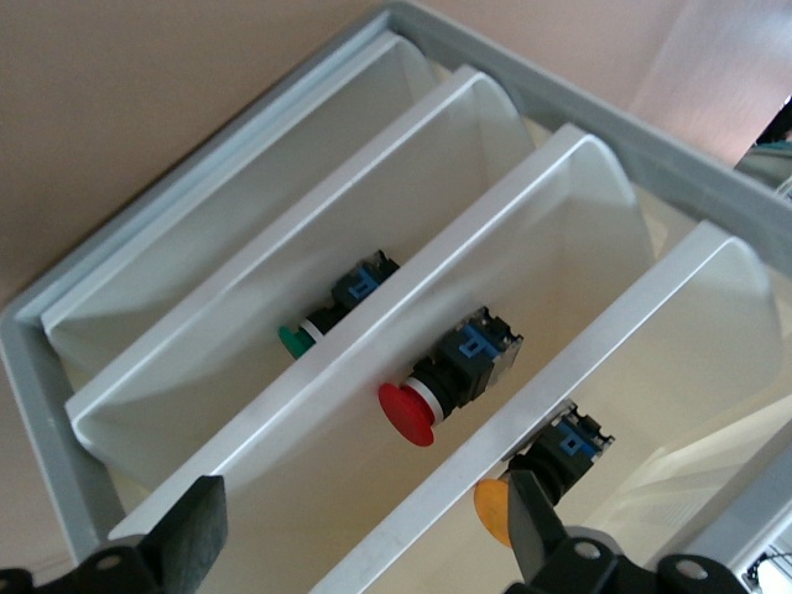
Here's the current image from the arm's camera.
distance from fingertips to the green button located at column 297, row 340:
12.0 cm
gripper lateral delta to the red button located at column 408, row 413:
Right 1.5 cm
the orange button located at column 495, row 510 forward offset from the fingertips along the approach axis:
6.2 cm
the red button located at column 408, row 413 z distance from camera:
23.8 cm
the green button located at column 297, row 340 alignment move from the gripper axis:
Left 4.7 cm, then up 3.2 cm
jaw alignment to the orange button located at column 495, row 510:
Right 5.6 cm, then down 4.3 cm
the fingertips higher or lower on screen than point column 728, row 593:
Higher
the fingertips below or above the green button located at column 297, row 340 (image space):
Below
